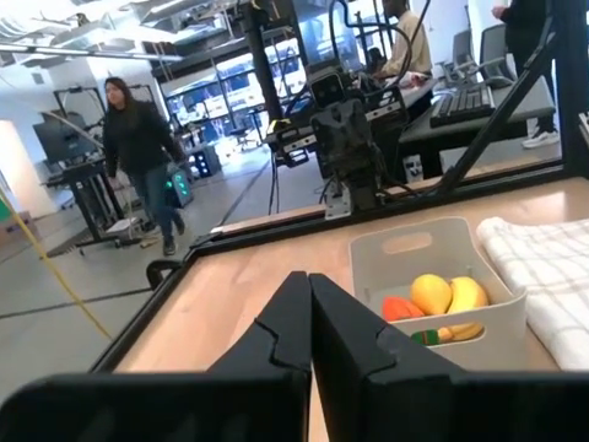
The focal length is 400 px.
<question>Next, the distance between the banana at (470, 295) and the spot at pixel (480, 313). Measure in millimeters. A rough figure will do.</question>
<answer>Around 100 mm.</answer>
<question>Would you say the spot at pixel (128, 232) or the tupperware at (395, 251) is farther from the camera?</question>
<answer>The spot at pixel (128, 232).</answer>
<question>If you measured from the camera, would the spot at pixel (480, 313) or the fruit at (431, 295) be closer?</question>
<answer>The spot at pixel (480, 313).</answer>
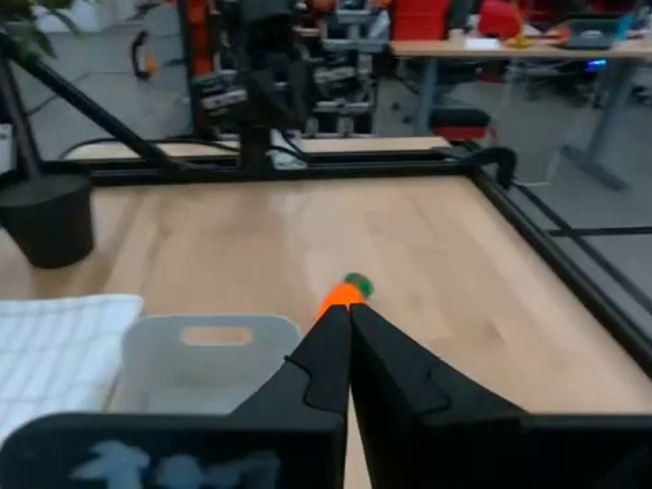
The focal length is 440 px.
<question>Next, the distance between the container at (207, 356) and the spot at pixel (546, 38). Measure in millimeters. A rough figure will do.</question>
<answer>Around 2338 mm.</answer>
<question>Would you say the spot at pixel (150, 99) or the container at (207, 356) is farther from the camera?</question>
<answer>The spot at pixel (150, 99).</answer>
<question>If you measured from the camera, would the spot at pixel (177, 53) or the spot at pixel (201, 238) be closer?</question>
<answer>The spot at pixel (201, 238).</answer>
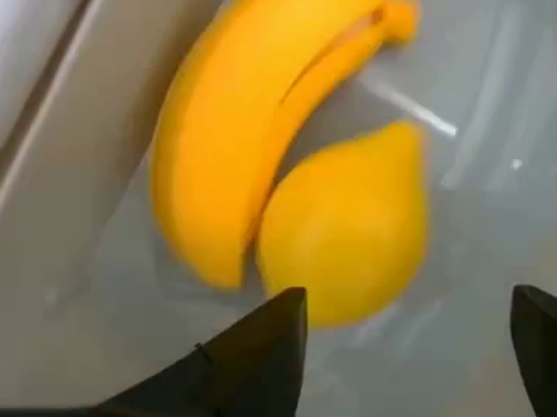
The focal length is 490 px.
<question>Next, the distance between the curved yellow banana at (252, 114) and the yellow lemon at (346, 229). Measure in millimeters. A rough figure will do.</question>
<answer>Around 34 mm.</answer>
<question>Would you say the curved yellow banana at (252, 114) or the spot at pixel (463, 117) is farther from the camera?</question>
<answer>The spot at pixel (463, 117).</answer>
<question>If you measured from the camera, would the spot at pixel (342, 14) or the spot at pixel (486, 161) be closer?</question>
<answer>The spot at pixel (342, 14).</answer>
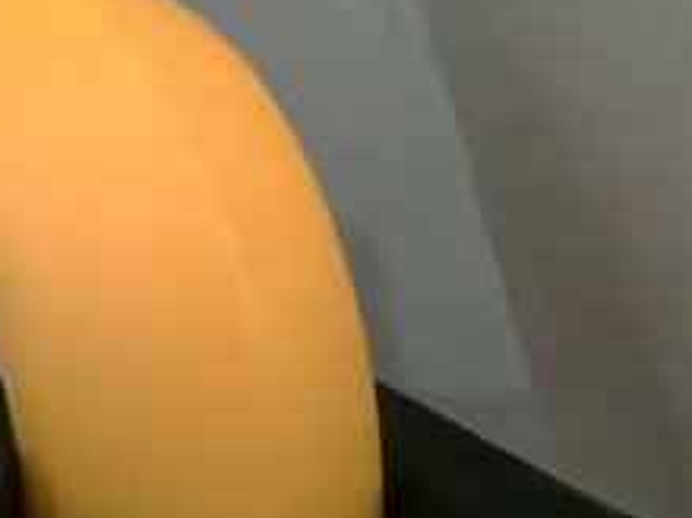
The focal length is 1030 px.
<question>Next, the distance between the spot at pixel (330, 191) and the smooth yellow banana at (162, 311). Measure in millimeters. A rough figure will do.</question>
<answer>Around 55 mm.</answer>
<question>If you measured from the camera, would the spot at pixel (364, 465) or the spot at pixel (330, 191) be closer?</question>
<answer>The spot at pixel (364, 465).</answer>
